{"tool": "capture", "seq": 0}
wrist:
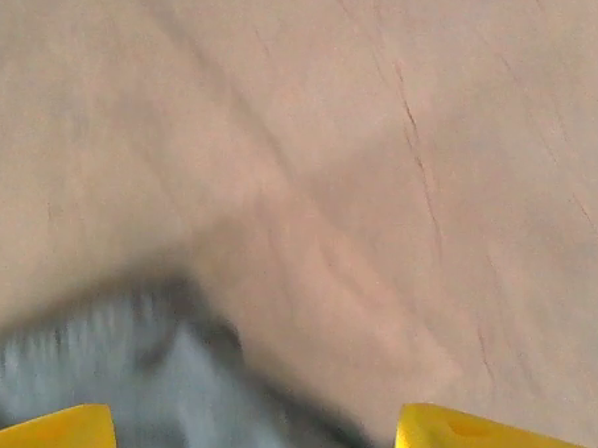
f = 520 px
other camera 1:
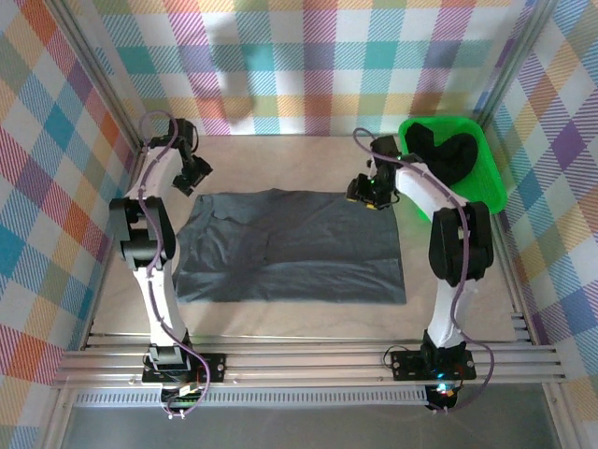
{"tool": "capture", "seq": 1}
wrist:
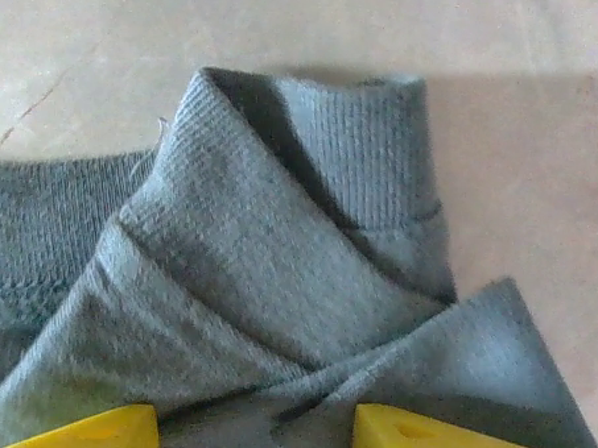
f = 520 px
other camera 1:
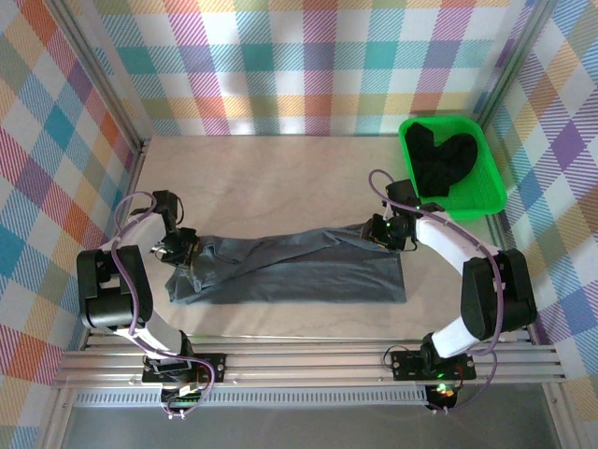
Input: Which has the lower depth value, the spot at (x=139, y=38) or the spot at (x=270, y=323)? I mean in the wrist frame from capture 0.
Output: I'd say the spot at (x=139, y=38).
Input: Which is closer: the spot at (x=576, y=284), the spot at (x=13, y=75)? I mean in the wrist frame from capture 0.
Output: Closer: the spot at (x=13, y=75)
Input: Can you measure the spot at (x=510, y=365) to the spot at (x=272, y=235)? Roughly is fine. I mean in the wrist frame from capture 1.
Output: Around 5 centimeters.
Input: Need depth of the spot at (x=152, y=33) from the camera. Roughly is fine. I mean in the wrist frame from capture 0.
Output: The spot at (x=152, y=33) sits about 15 centimeters away.
